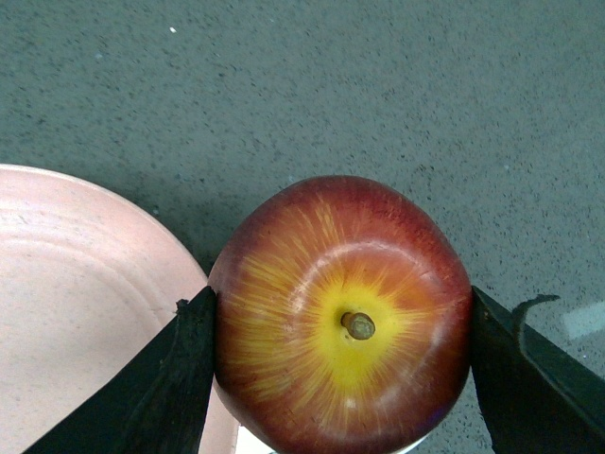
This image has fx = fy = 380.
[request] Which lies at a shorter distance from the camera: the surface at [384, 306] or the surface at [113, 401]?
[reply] the surface at [113, 401]
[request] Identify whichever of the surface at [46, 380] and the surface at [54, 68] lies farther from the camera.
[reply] the surface at [54, 68]
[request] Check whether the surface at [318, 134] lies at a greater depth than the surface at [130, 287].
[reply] yes
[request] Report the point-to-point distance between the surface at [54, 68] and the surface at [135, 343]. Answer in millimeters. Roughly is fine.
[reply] approx. 173 millimeters
